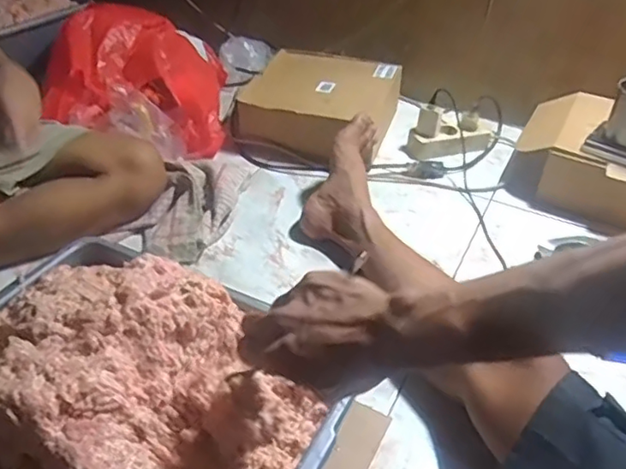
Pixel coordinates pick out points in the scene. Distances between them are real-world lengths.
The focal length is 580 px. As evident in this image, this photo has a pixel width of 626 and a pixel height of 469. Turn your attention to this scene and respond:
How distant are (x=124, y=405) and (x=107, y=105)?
2.500 ft

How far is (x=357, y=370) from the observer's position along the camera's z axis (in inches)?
16.18

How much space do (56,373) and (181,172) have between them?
20.54 inches

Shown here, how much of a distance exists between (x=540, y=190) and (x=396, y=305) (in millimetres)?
680

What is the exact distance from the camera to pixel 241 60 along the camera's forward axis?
129.2cm

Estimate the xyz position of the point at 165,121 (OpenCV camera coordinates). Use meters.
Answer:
(-0.264, -0.202, 1.052)

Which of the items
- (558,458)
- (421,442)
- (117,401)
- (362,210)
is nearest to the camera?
(117,401)

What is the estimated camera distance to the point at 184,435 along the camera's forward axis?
1.591 feet

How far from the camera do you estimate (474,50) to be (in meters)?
1.177

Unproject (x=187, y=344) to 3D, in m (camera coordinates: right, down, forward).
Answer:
(-0.114, 0.100, 0.534)

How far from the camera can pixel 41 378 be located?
0.456 m

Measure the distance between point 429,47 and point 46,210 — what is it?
806 mm

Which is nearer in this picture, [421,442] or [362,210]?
[421,442]

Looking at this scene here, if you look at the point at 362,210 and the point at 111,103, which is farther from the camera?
the point at 111,103

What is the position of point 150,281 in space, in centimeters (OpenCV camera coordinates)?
(-14.5, 4.3, 52.5)

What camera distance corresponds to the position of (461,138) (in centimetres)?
106.8

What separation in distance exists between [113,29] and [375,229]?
662mm

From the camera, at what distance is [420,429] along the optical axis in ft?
2.120

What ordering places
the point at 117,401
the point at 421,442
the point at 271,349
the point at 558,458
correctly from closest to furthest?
1. the point at 271,349
2. the point at 117,401
3. the point at 558,458
4. the point at 421,442

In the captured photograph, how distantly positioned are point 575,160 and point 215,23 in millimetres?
900

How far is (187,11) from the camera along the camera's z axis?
4.676 ft

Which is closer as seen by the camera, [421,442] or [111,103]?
[421,442]

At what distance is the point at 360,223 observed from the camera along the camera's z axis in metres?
0.845
